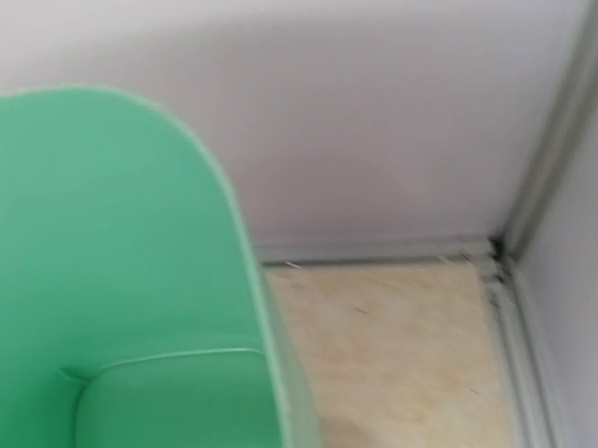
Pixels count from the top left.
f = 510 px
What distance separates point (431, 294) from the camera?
0.55 m
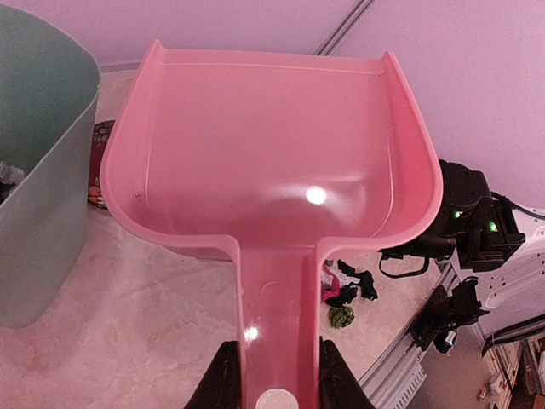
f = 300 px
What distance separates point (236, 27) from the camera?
0.60 m
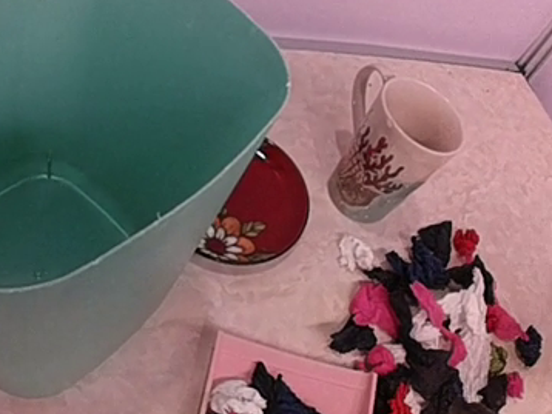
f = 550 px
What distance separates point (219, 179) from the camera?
0.21 m
